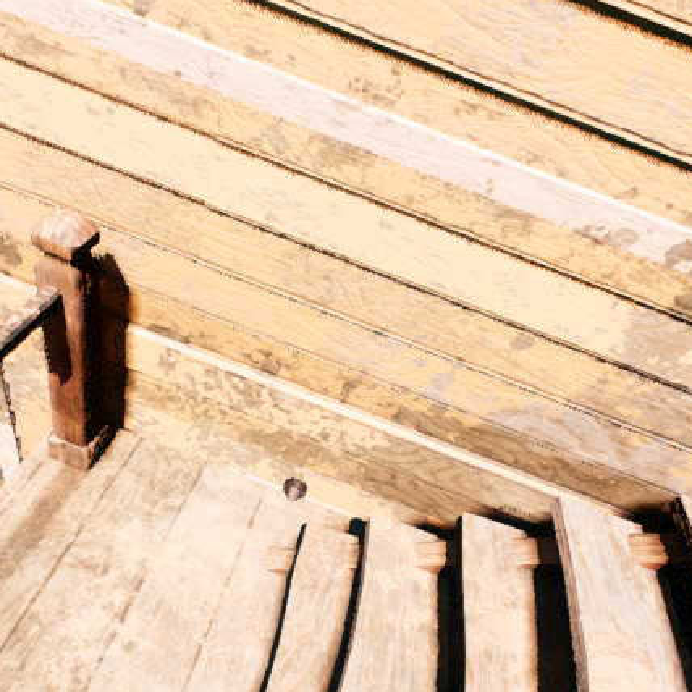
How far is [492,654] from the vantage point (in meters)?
1.48

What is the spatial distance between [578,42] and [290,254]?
0.92 m

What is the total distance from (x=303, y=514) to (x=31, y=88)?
6.31ft

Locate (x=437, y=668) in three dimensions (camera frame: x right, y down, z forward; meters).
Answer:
(0.29, 1.05, 1.61)

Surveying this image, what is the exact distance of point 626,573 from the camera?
1.59 metres

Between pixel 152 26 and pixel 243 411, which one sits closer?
pixel 152 26

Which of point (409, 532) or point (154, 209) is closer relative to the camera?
point (154, 209)

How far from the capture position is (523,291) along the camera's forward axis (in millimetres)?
1685

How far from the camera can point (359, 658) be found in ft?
5.08

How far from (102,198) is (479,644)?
6.10 ft

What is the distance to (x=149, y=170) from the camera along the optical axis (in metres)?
1.65

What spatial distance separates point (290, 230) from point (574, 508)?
50.7 inches

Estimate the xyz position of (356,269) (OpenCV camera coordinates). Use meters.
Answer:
(0.03, -0.24, 1.75)

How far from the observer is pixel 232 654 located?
1813 millimetres

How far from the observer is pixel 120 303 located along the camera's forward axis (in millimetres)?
2010

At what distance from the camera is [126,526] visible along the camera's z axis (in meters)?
2.04

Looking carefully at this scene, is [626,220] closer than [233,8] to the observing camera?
No

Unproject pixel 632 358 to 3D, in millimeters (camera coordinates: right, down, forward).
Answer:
(901, 51, 1745)

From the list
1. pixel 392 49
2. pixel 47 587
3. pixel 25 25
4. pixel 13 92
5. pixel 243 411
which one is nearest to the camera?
pixel 392 49

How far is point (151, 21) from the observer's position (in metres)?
1.42

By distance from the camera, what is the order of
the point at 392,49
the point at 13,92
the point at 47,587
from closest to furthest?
the point at 392,49, the point at 13,92, the point at 47,587

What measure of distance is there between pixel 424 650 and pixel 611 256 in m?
1.34

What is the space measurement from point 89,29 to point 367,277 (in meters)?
1.04
